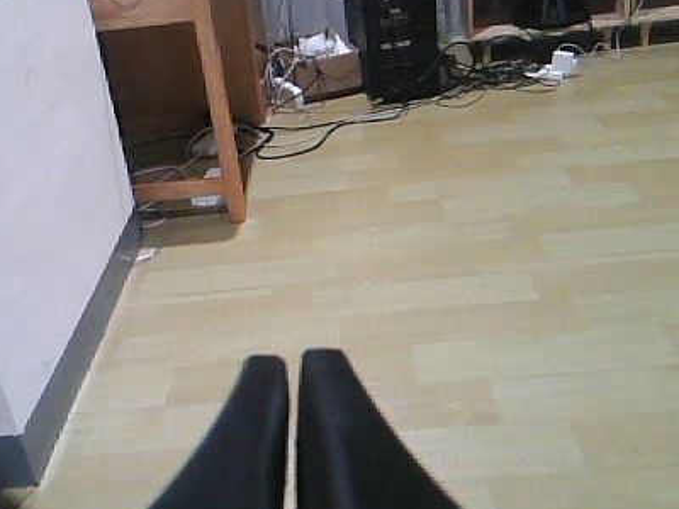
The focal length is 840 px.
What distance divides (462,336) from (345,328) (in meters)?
0.245

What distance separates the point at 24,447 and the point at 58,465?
0.329 ft

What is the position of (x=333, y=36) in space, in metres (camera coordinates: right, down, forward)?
(-0.022, -0.829, 3.152)

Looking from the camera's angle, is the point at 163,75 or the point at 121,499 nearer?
the point at 121,499

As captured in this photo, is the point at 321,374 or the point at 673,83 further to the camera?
the point at 673,83

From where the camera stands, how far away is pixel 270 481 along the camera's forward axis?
0.280ft

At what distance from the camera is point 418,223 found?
7.121 ft

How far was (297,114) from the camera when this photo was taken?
3.016 m

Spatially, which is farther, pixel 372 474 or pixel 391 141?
pixel 391 141

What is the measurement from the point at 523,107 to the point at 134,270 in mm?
1444

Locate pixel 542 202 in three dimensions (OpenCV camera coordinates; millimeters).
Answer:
(523, -135, 2209)

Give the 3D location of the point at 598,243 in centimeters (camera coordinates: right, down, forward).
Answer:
(59.7, -2.7, 199.2)

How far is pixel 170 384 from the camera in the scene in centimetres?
167.3

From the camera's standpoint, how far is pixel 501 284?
1882 millimetres

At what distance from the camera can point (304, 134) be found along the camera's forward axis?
2.829m

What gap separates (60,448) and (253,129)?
1.569 metres

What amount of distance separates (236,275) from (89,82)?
57.2 centimetres

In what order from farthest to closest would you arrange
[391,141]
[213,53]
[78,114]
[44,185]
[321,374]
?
[391,141], [213,53], [78,114], [44,185], [321,374]

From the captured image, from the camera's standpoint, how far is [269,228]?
223.7cm

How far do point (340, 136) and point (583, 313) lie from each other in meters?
1.240

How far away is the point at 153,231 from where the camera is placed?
2.282m

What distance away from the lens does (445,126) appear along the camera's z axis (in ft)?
9.040

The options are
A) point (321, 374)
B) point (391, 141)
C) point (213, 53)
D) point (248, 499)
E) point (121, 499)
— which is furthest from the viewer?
point (391, 141)
